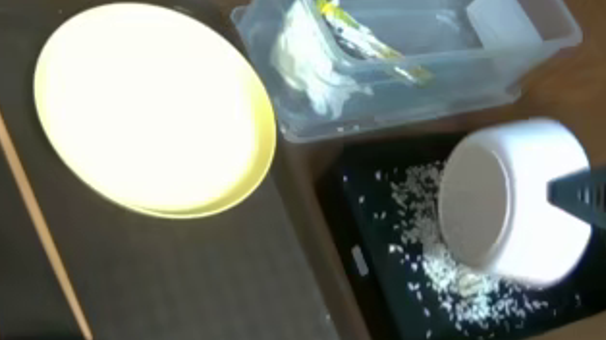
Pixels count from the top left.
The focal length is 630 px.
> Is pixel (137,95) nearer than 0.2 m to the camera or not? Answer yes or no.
no
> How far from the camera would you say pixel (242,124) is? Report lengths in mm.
The depth is 505 mm.
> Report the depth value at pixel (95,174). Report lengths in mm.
Roughly 421 mm.
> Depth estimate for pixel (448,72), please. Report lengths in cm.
Somewhere near 57.5 cm.
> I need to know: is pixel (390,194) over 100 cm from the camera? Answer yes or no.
no
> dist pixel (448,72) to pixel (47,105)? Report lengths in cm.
Close to 34.1 cm.
